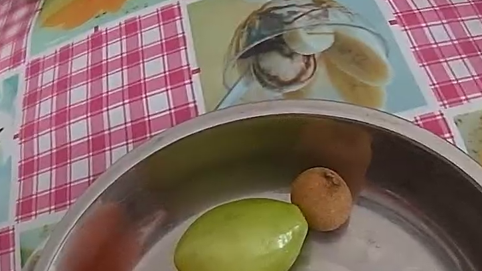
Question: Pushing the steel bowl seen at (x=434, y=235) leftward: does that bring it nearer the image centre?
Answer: yes

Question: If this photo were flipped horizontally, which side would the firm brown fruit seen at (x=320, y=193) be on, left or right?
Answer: left

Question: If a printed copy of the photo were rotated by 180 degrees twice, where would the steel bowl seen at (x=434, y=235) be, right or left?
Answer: right

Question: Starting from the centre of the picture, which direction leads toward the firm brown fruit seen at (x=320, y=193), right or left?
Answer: right

